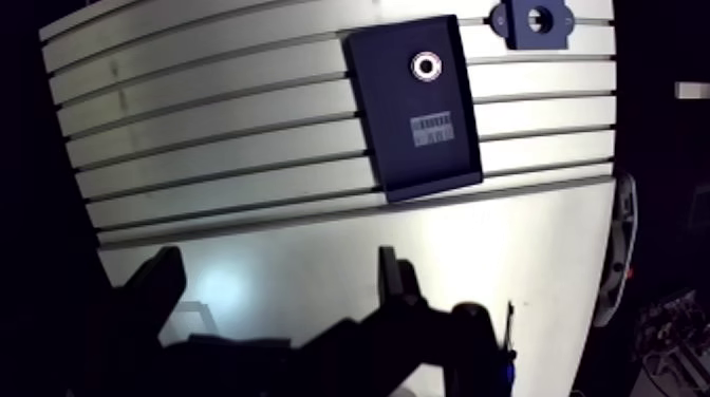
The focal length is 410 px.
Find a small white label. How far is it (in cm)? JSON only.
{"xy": [432, 127], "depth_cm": 48.2}
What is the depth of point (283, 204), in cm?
53.0
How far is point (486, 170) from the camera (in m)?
0.512
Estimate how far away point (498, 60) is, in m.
0.459
